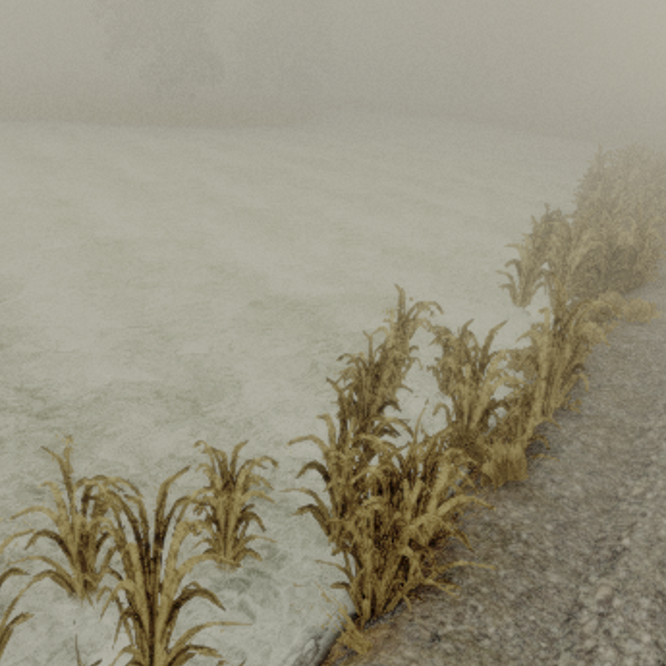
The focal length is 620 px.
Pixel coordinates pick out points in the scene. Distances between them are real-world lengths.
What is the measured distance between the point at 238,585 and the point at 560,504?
2.97 meters

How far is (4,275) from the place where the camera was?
11583 mm

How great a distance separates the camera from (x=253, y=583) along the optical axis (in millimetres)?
5339

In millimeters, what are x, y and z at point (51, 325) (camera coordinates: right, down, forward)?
(-4646, -117, 9747)

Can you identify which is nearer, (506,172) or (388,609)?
(388,609)

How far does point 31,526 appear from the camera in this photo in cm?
558

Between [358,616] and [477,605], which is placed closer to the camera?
[477,605]

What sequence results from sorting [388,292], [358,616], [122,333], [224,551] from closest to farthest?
[358,616] < [224,551] < [122,333] < [388,292]

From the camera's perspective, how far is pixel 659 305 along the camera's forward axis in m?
11.5

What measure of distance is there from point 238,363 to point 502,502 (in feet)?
15.7

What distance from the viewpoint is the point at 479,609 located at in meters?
4.43

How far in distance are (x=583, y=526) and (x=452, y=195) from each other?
19597 mm

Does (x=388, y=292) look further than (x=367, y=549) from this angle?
Yes

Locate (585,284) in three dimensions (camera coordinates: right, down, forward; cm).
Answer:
(512, -95, 1337)

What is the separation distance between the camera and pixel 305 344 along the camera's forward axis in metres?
10.2

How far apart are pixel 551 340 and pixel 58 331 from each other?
285 inches

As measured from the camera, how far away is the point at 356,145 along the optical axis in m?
34.8

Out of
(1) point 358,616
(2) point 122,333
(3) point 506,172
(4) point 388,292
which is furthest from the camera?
(3) point 506,172
